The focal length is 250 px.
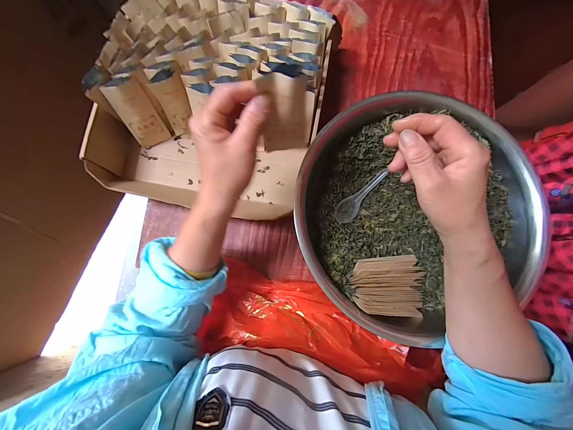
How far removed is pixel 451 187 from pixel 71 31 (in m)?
0.86

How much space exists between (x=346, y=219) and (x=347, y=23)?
1.289ft

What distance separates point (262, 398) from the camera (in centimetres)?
21.4

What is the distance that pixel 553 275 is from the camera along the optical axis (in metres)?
0.39

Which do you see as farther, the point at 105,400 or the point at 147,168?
the point at 147,168

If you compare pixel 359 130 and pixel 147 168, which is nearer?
pixel 359 130

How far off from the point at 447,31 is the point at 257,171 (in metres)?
0.47

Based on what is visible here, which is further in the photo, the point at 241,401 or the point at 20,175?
the point at 20,175

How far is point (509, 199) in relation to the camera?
0.37m

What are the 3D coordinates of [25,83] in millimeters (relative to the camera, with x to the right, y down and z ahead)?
(-539, -272, 512)

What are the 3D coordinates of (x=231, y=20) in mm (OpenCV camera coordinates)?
(-84, -298, 379)

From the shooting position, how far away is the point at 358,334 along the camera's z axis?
0.36 m

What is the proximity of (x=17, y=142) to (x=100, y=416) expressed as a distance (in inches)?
23.79

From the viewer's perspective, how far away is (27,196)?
0.54 metres

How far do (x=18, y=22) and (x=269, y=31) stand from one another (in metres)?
0.52

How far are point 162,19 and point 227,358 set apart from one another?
1.573ft

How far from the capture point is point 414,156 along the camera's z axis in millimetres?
229

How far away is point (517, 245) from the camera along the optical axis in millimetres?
348

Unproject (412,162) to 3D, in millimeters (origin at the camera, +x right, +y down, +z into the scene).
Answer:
(117, -49, 231)

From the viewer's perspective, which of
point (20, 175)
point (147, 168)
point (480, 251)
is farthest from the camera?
point (20, 175)

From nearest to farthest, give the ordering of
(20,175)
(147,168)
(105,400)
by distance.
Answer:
(105,400) < (147,168) < (20,175)

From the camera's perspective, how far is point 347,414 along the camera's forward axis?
0.781 feet

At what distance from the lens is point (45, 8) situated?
0.52m
